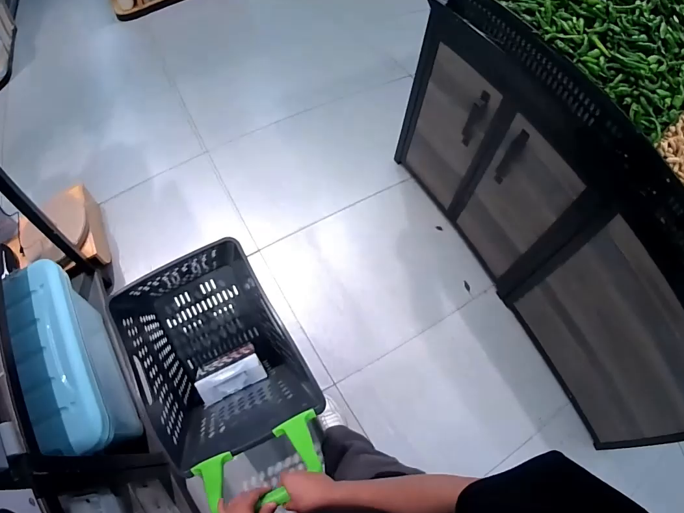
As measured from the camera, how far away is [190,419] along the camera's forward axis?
3.330 feet

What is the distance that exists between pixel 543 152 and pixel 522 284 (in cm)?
56.9

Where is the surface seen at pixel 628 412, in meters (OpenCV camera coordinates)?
(1.056, 0.575, 1.114)

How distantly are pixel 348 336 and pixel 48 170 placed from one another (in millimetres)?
1986

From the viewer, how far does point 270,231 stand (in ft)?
5.39

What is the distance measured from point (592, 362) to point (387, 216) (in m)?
1.05

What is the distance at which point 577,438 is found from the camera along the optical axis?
1340mm

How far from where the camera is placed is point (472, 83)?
3.779ft

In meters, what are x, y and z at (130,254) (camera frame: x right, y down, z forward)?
(-0.965, -0.005, 1.649)

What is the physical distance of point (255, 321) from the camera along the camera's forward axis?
4.458 ft

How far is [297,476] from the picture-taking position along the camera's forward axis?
0.57 m

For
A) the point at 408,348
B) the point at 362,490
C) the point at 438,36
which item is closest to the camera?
the point at 362,490

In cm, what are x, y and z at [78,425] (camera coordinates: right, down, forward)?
(-64.8, 42.0, 76.7)

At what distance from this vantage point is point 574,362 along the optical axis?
4.266 ft

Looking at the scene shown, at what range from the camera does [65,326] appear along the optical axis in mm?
867

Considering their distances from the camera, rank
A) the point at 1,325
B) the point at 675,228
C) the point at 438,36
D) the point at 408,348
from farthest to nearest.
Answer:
the point at 408,348
the point at 438,36
the point at 675,228
the point at 1,325

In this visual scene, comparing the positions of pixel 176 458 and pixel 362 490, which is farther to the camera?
pixel 176 458

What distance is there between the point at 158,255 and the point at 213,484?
1.19 metres

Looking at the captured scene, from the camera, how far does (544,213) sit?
1.15 metres

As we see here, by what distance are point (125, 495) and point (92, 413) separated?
0.727 ft

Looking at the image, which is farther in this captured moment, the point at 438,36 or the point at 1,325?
the point at 438,36

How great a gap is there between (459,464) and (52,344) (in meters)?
1.42
